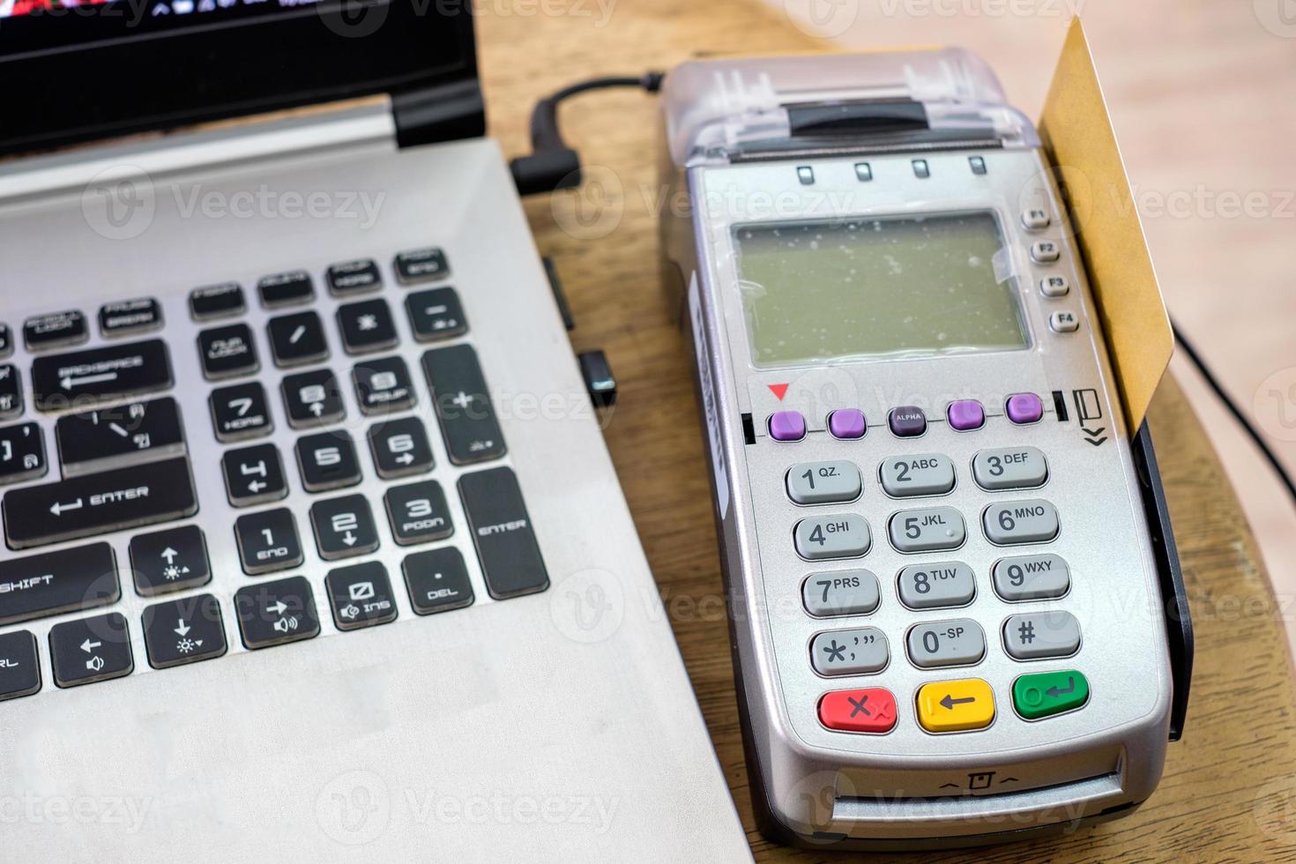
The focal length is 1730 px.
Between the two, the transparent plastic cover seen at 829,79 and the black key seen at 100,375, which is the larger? transparent plastic cover
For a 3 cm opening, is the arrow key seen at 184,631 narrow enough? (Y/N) Y.
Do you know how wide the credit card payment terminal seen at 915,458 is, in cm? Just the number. 8.9
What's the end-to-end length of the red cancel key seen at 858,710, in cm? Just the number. 1.5
